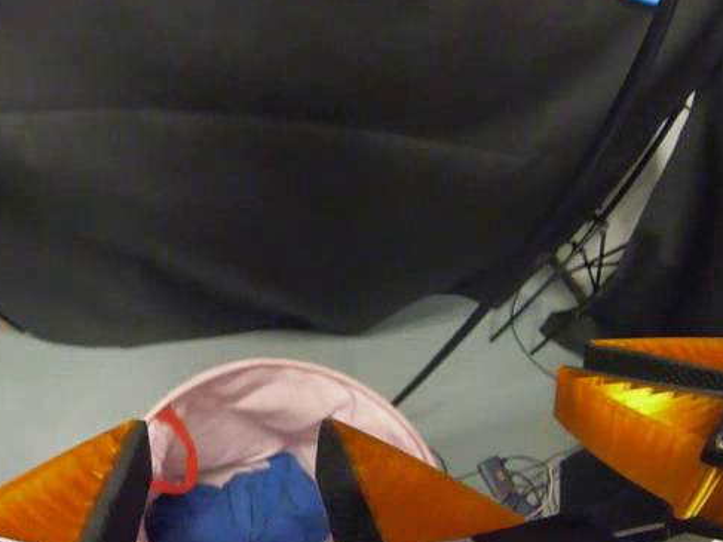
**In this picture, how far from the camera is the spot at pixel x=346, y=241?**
~79 cm

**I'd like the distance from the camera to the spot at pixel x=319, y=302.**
~90 cm

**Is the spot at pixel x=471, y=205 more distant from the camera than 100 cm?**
no

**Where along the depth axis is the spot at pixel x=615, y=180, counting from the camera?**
~75 cm

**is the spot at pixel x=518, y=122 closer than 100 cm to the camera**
yes

